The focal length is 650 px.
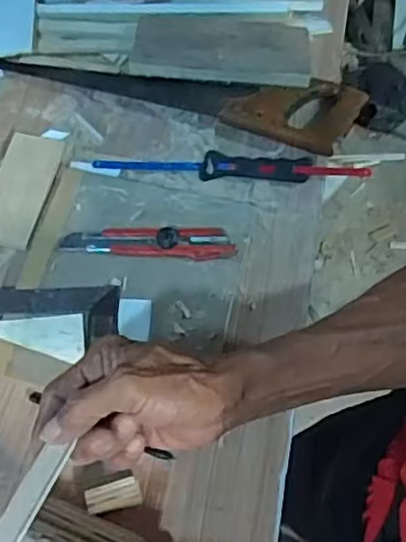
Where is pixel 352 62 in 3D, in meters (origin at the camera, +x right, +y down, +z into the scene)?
(0.415, -0.580, 1.772)

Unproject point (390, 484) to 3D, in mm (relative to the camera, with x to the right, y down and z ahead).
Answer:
(121, 137, 424)

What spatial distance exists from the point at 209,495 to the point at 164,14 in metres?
0.57

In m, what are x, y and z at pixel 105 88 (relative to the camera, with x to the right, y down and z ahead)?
(-0.115, -0.217, 0.762)

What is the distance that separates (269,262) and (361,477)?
22.1 centimetres

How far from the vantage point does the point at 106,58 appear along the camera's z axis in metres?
0.79

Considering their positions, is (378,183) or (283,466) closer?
(283,466)

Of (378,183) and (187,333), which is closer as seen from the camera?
(187,333)

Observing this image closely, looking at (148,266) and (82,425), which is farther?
(148,266)

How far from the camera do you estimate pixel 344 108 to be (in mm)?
748

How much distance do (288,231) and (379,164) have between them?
41.43 inches

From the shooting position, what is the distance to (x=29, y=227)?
2.216 feet

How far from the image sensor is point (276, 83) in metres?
0.76

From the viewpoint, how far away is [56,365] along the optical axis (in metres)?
0.60

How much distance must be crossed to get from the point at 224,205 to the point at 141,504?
307 millimetres

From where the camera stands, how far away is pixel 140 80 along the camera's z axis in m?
0.76

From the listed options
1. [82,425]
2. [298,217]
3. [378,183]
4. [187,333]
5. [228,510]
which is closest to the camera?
[82,425]

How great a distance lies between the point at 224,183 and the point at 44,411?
375 millimetres

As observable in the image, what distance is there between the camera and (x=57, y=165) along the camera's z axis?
0.71 metres

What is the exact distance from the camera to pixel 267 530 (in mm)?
552

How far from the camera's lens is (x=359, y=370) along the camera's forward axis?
0.42 metres

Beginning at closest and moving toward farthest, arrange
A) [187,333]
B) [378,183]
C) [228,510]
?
[228,510] → [187,333] → [378,183]

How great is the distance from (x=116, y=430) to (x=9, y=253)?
0.32 m
